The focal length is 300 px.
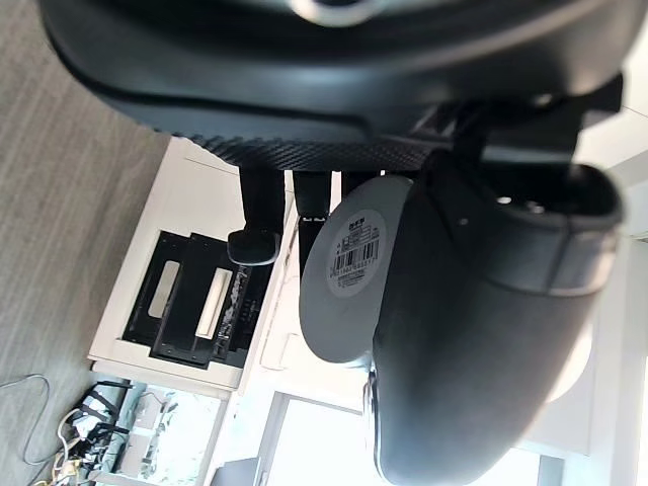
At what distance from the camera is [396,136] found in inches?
2.22

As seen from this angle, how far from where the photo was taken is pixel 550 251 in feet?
0.13

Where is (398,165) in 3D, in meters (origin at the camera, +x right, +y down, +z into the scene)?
(0.018, -0.028, 0.093)

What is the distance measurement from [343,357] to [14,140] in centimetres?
123.7

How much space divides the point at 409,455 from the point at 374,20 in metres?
0.07

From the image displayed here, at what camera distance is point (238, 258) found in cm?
13.4

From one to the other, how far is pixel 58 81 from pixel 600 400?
2.50m

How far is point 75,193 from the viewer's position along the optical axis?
1106mm

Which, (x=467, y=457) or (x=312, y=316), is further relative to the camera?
(x=312, y=316)

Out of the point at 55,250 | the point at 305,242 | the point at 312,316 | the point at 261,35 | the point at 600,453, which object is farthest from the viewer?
the point at 600,453

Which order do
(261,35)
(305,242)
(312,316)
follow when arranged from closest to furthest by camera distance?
(261,35)
(312,316)
(305,242)

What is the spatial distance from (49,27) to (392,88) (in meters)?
0.05

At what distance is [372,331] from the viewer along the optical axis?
0.08 m

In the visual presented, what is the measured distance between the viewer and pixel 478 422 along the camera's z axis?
52 mm

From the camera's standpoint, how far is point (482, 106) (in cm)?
4.9

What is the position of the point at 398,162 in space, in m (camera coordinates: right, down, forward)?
(0.018, -0.028, 0.090)

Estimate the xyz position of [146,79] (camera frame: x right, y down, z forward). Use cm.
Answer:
(-2.8, -2.6, 4.5)

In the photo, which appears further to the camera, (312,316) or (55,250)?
(55,250)

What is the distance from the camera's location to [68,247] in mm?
1154

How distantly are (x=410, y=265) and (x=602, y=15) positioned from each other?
0.140 ft

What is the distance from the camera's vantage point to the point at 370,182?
0.10 meters

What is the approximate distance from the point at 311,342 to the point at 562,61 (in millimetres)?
91
